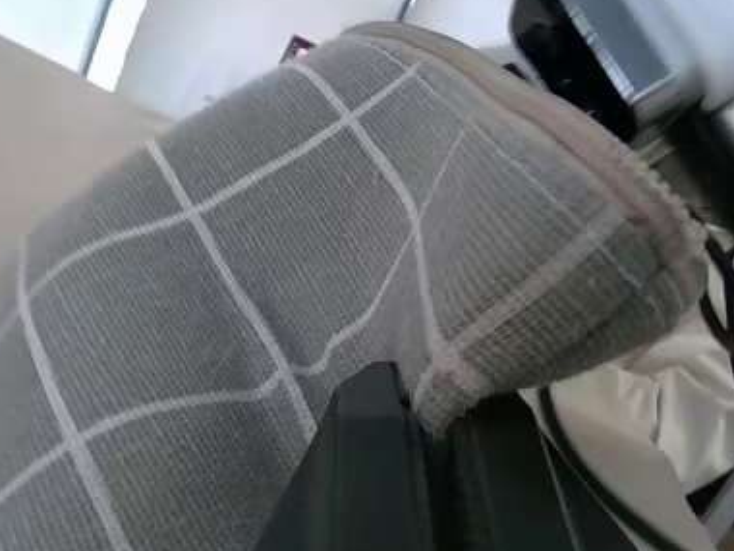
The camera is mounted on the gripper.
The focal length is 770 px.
- If you measured from the camera, would the point at <213, 464> or the point at <578, 358> be closer?
= point at <578, 358>
- If you measured from the camera, would the point at <507, 457> or the point at <391, 157> be closer?
= point at <507, 457>
- If you measured from the camera, would the point at <269, 227> or the point at <545, 260> be closer?
= point at <545, 260>
- Report the depth value at the point at <10, 463>. I need it in centimetres.
= 11.3
